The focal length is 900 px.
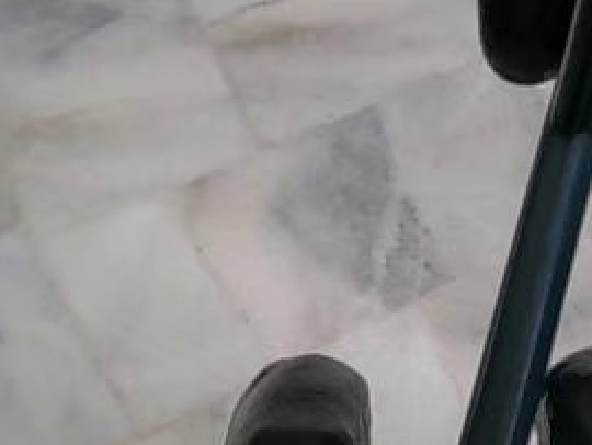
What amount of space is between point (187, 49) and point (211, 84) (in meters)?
0.063

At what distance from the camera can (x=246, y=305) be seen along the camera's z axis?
3.066 ft

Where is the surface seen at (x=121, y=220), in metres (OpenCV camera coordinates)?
(-0.187, 0.000, 1.005)

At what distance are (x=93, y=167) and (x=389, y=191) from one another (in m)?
0.333

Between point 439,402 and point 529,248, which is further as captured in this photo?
point 439,402

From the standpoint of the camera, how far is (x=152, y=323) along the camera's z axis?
936mm

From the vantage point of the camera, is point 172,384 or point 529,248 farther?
point 172,384

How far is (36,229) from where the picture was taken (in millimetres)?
1011

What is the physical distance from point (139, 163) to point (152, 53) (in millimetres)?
156

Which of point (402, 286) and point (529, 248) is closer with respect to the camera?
point (529, 248)

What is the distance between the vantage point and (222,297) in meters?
0.942

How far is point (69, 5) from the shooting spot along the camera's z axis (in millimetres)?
1178

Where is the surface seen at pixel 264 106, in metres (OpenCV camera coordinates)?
(-0.034, -0.131, 1.065)

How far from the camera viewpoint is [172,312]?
940 millimetres

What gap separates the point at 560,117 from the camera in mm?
102

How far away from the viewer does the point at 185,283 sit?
0.955m

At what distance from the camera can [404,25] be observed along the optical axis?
110.6 cm

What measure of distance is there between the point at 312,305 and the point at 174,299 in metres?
0.144

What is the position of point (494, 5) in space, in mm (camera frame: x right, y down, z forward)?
(34, -37, 155)

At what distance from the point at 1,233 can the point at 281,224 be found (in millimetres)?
304

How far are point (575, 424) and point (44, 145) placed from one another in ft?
3.418
